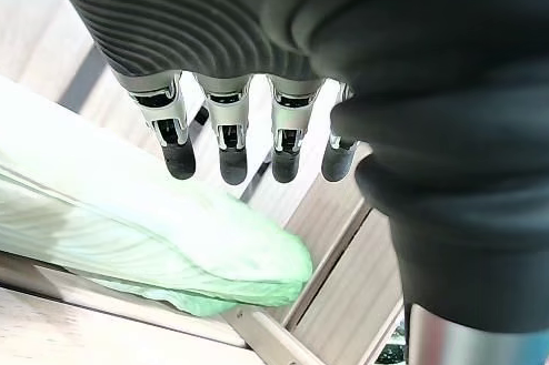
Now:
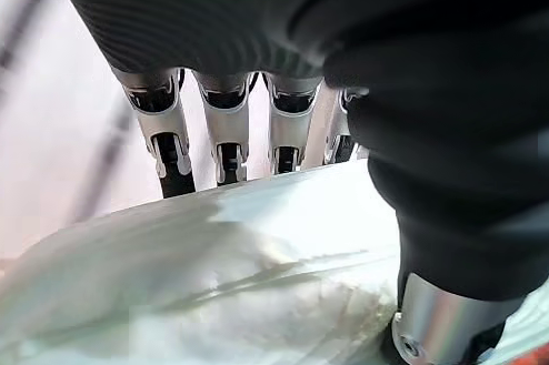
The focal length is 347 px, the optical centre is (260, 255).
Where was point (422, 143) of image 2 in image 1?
on the gripper
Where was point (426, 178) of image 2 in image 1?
on the gripper
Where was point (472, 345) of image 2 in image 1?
on the gripper
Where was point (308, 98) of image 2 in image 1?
on the gripper
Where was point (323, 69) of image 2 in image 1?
on the gripper
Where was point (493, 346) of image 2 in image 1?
on the gripper
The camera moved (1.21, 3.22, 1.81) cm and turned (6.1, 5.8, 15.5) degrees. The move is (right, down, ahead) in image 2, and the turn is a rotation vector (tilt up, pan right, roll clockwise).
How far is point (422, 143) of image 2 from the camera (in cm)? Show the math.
Same point in image 1: it moves with the camera, so can't triangulate
Depth by eye ≈ 4.9 cm
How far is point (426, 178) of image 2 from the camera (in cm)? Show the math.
Same point in image 1: it moves with the camera, so can't triangulate
Depth by eye ≈ 5.3 cm
